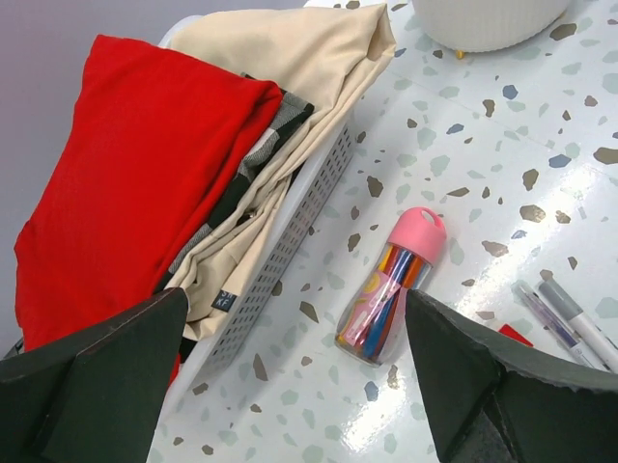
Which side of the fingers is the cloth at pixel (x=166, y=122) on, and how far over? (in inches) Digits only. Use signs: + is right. -3.9
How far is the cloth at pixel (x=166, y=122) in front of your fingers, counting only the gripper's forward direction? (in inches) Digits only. 6.4
